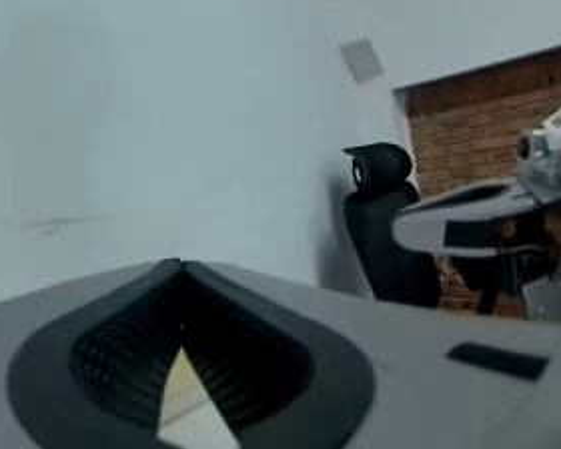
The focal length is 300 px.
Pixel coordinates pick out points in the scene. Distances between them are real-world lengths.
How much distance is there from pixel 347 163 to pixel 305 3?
0.723 meters

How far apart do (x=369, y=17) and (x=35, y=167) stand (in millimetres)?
1702

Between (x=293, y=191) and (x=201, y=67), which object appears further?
(x=293, y=191)

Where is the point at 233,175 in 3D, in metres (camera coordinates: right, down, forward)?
(-0.111, -0.116, 0.737)

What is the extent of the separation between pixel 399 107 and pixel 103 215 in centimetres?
156.3

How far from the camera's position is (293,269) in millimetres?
985

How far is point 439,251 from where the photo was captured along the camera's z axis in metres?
0.210

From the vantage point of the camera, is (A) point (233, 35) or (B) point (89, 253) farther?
(A) point (233, 35)

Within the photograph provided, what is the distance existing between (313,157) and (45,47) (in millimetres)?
904

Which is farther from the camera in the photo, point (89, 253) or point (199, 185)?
point (199, 185)

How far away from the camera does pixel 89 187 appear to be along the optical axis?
0.438 m

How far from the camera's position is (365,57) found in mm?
1377

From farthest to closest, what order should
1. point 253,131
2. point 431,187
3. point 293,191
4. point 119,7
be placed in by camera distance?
point 431,187 → point 293,191 → point 253,131 → point 119,7

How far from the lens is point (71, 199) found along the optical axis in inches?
16.30

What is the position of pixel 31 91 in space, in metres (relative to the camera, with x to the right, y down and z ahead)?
(-0.378, -0.183, 0.327)

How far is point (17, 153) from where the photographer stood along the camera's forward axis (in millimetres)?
330

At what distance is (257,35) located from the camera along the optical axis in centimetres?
81.3

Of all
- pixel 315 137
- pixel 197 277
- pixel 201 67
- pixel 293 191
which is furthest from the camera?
pixel 315 137

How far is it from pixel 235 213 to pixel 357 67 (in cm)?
113.9

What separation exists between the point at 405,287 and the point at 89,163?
3.582 feet

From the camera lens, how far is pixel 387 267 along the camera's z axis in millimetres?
1083

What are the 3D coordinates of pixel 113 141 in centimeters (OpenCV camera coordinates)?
(-29.0, -13.4, 46.4)

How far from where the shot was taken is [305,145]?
103.4cm
